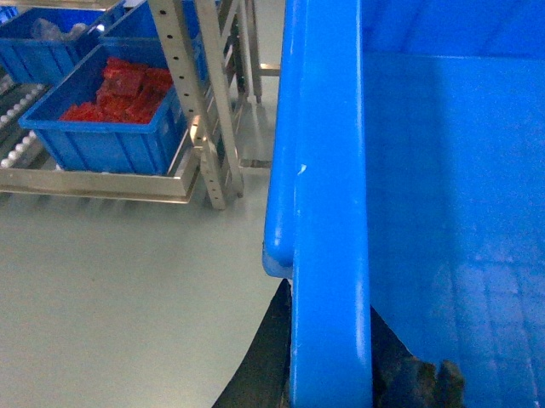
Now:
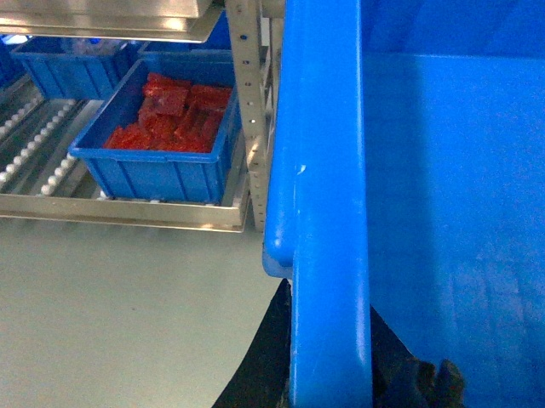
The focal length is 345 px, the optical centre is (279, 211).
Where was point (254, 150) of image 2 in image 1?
[195, 125]
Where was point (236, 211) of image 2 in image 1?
[179, 181]
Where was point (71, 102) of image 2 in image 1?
[40, 87]
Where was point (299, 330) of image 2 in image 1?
on the gripper
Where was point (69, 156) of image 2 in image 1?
[31, 134]
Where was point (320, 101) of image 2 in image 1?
moved
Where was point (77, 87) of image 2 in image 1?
[46, 72]
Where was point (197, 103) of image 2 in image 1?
[152, 85]
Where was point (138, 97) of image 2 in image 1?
[97, 79]
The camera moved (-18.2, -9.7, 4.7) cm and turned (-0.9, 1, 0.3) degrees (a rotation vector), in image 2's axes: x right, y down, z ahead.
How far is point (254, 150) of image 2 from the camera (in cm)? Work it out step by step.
In image 1: (195, 125)
Lens distortion: small
With the camera's turn undone = (195, 125) rotated by (0.9, -1, -0.3) degrees = (188, 119)
Disparity in x = 188 − 254 = -66 px
Pixels from centre = 188 − 279 = -91 px
Depth = (focal length × move right − pixels from centre × move ahead) / disparity = (345 × (-18.2) − (-91) × 4.7) / (-66) = (-6279 − (-427.7)) / (-66) = -5851.3 / (-66) = 88.7 cm
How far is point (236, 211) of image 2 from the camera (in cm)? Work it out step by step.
In image 1: (179, 181)
Lens distortion: small
With the camera's turn undone = (179, 181) rotated by (0.9, -1, -0.3) degrees = (172, 176)
Disparity in x = 172 − 236 = -64 px
Pixels from centre = 172 − 279 = -107 px
Depth = (focal length × move right − pixels from centre × move ahead) / disparity = (345 × (-18.2) − (-107) × 4.7) / (-64) = (-6279 − (-502.9)) / (-64) = -5776.1 / (-64) = 90.3 cm
